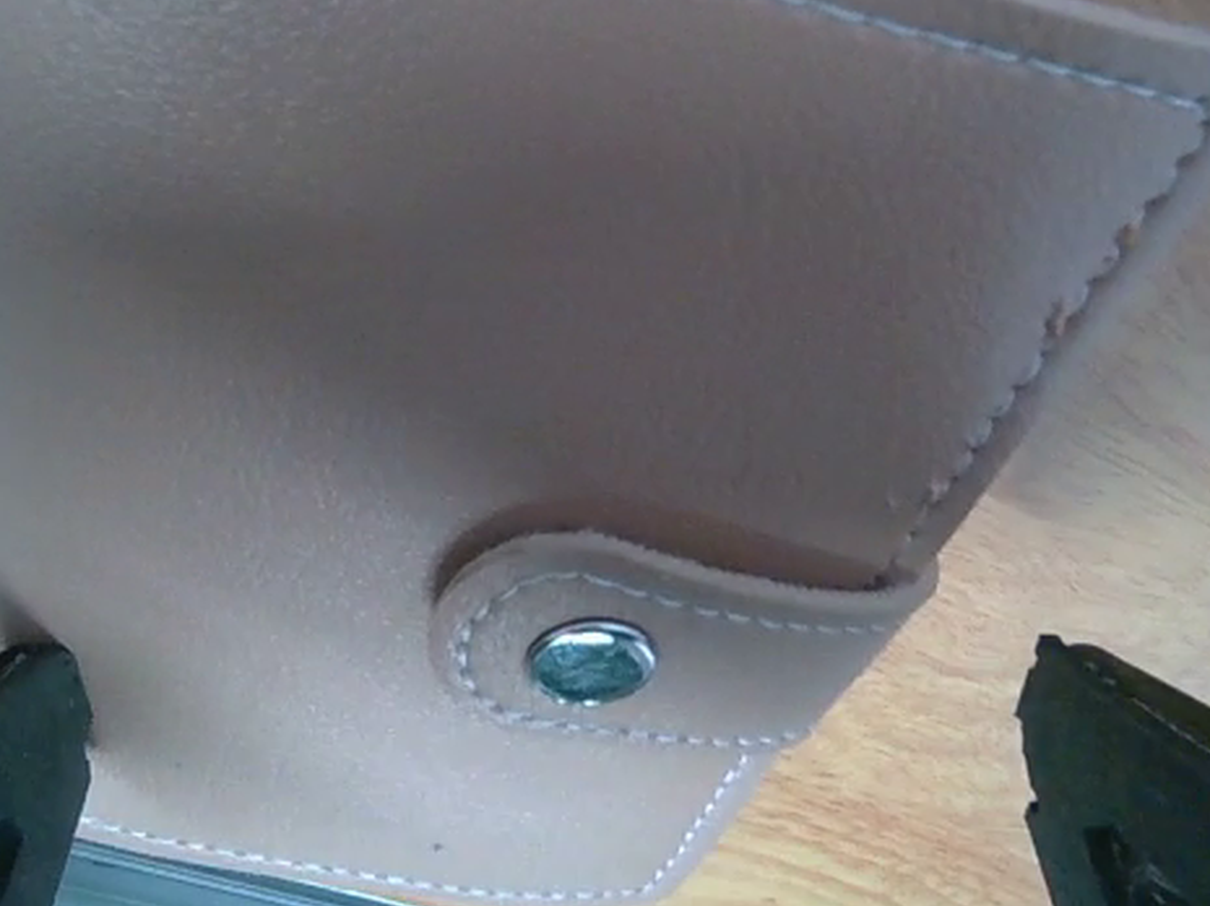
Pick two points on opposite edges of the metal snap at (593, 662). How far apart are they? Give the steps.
Physical size ≈ 1.0 cm
Opposite edges: (526, 662), (657, 662)
Apparent size = 657 − 526 = 131 px
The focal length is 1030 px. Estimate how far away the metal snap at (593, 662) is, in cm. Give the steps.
Distance from the camera = focal length × physical size / apparent size = 1030 × 1.0 / 131 = 7.9 cm
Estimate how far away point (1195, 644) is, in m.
0.13
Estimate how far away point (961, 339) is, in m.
0.07
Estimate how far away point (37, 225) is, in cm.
6.1
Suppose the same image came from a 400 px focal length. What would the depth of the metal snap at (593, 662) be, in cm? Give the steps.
Distance from the camera = focal length × physical size / apparent size = 400 × 1.0 / 131 = 3.1 cm
